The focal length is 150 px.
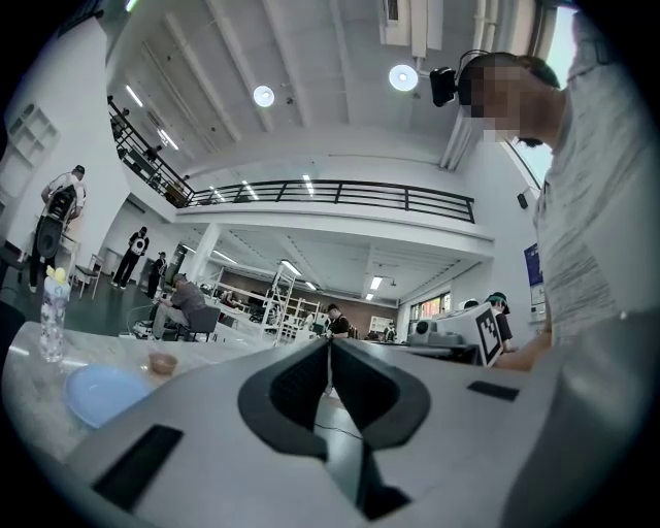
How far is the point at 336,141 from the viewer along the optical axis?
3.727 m

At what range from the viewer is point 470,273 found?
2.316m

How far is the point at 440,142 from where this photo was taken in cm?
301.0

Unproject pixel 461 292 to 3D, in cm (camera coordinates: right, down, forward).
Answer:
(264.5, 62.8, 251.3)

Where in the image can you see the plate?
[103,393]

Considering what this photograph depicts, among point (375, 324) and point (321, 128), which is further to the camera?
point (375, 324)

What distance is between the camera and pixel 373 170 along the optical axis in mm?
3250

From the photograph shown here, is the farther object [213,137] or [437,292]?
[213,137]

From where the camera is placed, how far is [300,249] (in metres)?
4.040

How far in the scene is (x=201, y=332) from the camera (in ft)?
5.475

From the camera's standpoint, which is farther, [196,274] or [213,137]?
[213,137]

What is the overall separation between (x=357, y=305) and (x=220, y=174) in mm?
8941

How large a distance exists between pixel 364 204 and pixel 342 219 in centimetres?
71.3

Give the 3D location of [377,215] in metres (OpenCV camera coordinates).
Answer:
(0.748, -0.697, 2.246)

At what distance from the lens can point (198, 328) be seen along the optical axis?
1630 millimetres

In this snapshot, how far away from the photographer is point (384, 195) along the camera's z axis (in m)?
2.811

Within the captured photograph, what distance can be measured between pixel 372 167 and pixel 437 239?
235.3 centimetres

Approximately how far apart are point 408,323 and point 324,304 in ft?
10.757
